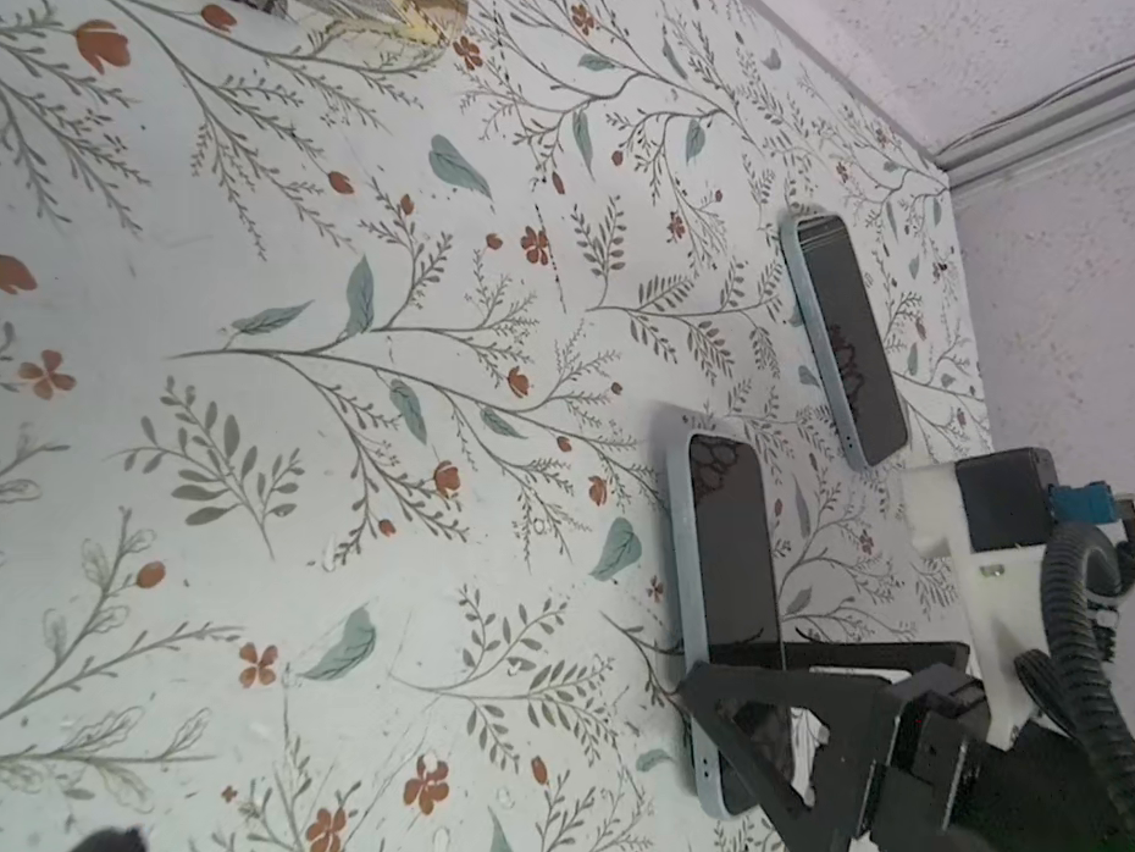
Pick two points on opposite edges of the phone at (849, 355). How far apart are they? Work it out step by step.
Real size ≈ 14.5 cm
Edges: (807, 215), (882, 460)
Size in the image = √((882 - 807)² + (460 - 215)²) = 256 px
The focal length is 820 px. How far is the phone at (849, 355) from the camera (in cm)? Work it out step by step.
Depth = focal length · real size / size in the image = 820 · 14.5 / 256 = 46.4 cm
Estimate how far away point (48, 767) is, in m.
0.19
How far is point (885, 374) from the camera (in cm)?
51.4
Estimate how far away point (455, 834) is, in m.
0.26
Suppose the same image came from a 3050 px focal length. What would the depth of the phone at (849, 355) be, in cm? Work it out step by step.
Depth = focal length · real size / size in the image = 3050 · 14.5 / 256 = 172.8 cm
